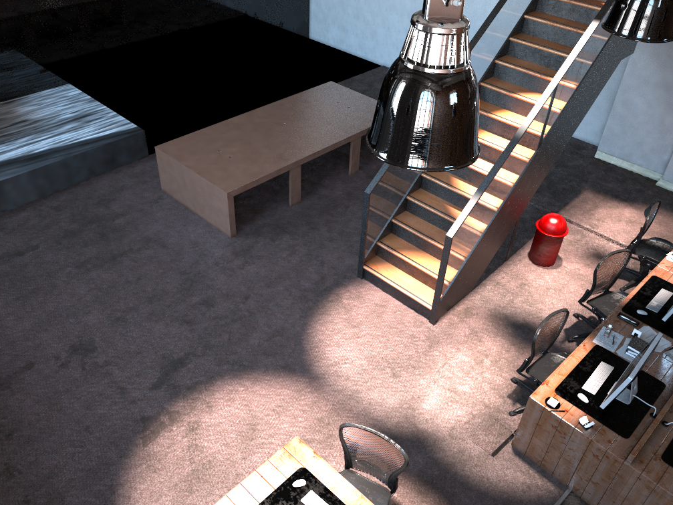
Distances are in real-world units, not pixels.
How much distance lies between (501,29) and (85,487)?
264 inches

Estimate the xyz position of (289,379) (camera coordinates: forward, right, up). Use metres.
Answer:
(6.20, -0.50, -1.33)

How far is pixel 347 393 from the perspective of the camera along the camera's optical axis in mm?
6095

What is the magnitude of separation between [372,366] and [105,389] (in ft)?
9.07

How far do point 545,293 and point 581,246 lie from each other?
1275 mm

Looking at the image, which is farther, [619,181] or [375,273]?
[619,181]

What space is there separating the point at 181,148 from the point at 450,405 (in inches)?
202

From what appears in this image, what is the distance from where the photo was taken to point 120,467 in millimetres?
5335

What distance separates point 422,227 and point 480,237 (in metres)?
0.78

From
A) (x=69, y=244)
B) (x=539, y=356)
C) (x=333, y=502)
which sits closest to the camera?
(x=333, y=502)

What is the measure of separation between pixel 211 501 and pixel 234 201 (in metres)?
4.66

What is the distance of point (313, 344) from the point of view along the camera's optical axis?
6.59 metres

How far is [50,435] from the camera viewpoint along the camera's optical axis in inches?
219

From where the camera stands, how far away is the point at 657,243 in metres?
7.56

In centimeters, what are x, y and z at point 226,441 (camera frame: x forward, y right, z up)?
(559, -104, -178)

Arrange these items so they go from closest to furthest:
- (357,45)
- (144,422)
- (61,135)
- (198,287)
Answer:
1. (144,422)
2. (198,287)
3. (61,135)
4. (357,45)

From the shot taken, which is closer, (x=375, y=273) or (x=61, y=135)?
(x=375, y=273)

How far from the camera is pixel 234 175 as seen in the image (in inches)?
312

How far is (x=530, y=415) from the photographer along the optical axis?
5.33 meters

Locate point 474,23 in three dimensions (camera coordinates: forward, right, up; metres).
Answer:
(11.26, 2.61, 4.36)

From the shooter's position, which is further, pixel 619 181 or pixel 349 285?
pixel 619 181

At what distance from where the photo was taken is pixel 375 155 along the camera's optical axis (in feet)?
7.24

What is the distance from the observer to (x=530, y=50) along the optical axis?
7.41 metres
